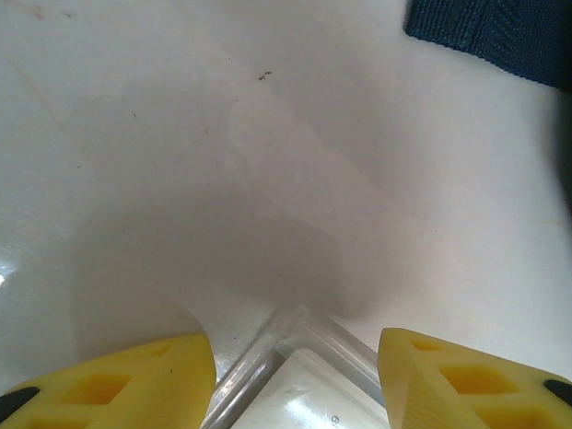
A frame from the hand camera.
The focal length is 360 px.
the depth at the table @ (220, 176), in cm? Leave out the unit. 8.1
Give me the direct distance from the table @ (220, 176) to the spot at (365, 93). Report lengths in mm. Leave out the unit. 40
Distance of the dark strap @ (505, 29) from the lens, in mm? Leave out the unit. 93
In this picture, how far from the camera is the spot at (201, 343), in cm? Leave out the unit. 8.8
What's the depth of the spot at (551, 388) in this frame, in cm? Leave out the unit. 6.2
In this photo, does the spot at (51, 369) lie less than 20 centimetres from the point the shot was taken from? Yes.
